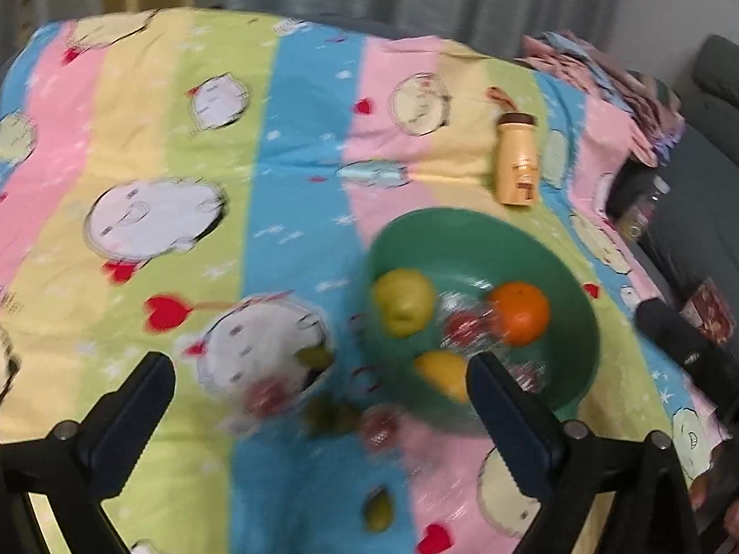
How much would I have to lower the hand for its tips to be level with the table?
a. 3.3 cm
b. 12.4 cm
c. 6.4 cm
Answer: b
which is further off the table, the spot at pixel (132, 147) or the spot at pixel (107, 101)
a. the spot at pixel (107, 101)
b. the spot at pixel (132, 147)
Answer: a
